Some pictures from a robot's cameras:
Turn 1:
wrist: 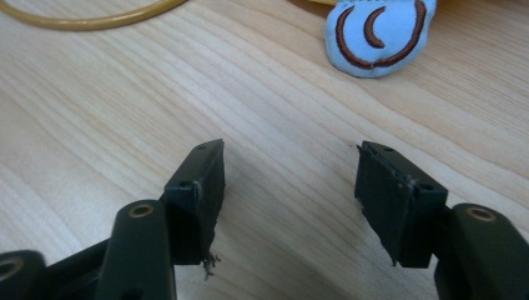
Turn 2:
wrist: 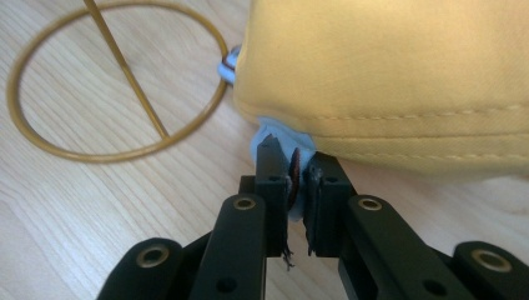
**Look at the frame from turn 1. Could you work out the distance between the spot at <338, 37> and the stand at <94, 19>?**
12.8 cm

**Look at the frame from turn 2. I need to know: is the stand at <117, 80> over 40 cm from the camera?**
No

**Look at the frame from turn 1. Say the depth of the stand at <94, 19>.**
14.3 cm

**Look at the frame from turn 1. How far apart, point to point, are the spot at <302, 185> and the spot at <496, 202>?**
7.8 cm

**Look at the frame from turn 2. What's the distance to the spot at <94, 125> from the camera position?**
18.7 cm

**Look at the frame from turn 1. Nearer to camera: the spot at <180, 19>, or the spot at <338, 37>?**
The spot at <338, 37>

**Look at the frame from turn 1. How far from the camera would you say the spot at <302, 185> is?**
11.1 cm

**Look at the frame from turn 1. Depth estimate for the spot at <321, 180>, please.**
11.1 cm

